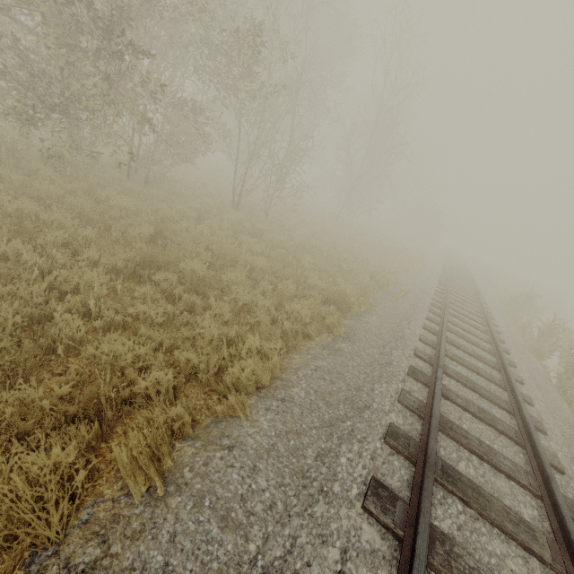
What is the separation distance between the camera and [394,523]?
2.61m

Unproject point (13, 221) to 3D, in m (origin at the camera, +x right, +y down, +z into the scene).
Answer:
(-5.26, -1.25, 5.53)

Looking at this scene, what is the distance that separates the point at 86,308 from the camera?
4.34m

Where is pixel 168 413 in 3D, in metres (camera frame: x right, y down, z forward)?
(-1.30, 1.38, 3.15)

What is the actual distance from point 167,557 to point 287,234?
11300 millimetres

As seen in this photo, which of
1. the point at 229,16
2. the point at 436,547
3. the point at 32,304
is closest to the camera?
the point at 436,547

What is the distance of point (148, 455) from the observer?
2.37 m

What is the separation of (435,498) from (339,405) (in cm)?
142

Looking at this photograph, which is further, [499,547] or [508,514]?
[508,514]

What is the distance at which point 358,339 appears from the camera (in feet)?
20.1

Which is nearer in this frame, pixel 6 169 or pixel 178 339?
pixel 178 339

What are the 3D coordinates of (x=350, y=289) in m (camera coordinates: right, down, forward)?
(1.99, 0.07, 9.03)

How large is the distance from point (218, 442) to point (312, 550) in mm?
1227

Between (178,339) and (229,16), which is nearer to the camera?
(178,339)

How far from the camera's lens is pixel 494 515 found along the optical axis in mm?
3111

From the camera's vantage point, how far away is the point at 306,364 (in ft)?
15.4

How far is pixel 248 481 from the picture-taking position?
268 centimetres

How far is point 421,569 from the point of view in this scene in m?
2.19

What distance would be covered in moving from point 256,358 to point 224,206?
971cm

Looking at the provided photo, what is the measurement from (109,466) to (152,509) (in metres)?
0.86

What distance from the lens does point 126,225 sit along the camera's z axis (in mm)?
7340

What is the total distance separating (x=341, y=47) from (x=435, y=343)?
2672 cm

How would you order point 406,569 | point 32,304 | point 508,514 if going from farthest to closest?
point 32,304 > point 508,514 > point 406,569
